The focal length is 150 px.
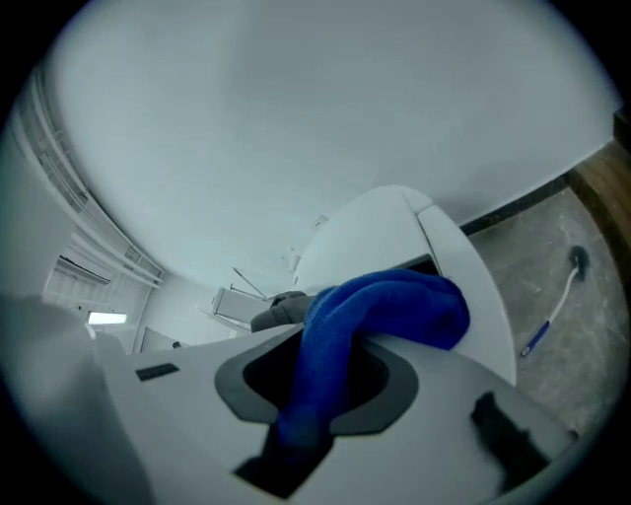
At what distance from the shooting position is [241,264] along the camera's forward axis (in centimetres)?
111.8

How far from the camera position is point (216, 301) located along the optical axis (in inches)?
22.27

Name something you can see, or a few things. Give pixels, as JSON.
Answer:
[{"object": "toilet lid", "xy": [394, 232]}, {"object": "blue cloth", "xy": [380, 311]}]

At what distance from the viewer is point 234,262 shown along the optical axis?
43.81 inches

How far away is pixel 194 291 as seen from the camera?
2.983 meters

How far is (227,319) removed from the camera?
577mm

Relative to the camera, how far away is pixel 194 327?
8.963ft

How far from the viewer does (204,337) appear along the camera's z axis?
2773mm
